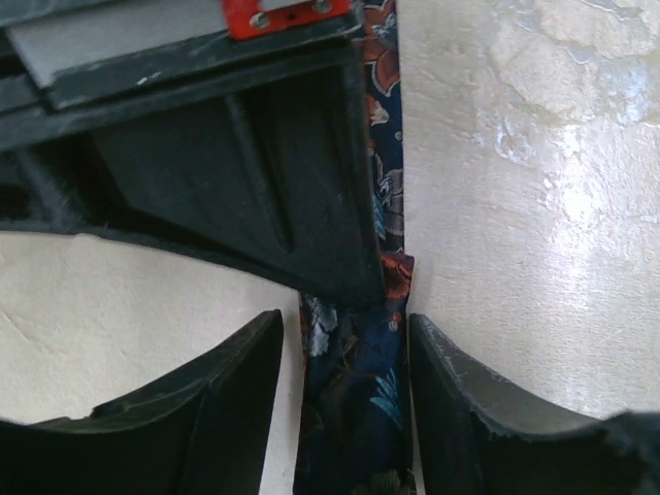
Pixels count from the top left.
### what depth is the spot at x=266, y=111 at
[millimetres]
About 90 mm from the camera.

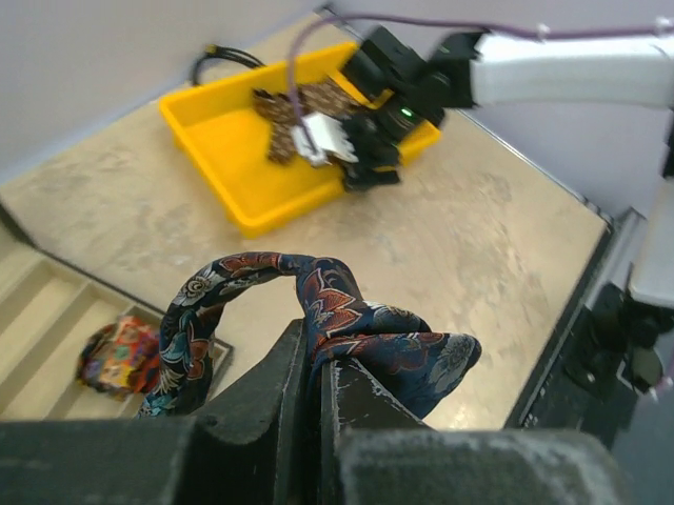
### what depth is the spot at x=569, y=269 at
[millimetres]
About 743 mm from the camera.

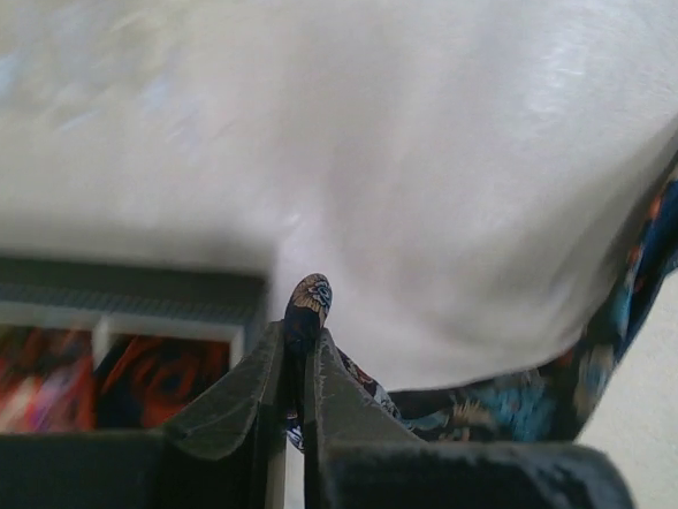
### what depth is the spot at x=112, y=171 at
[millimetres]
About 233 mm from the camera.

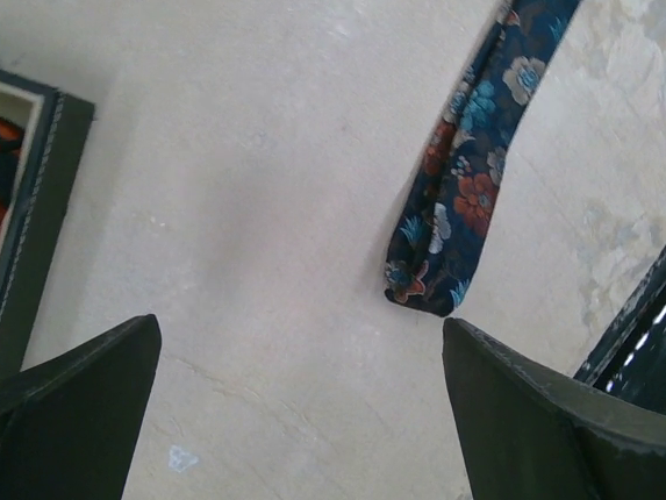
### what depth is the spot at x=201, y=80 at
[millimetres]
About 258 mm from the camera.

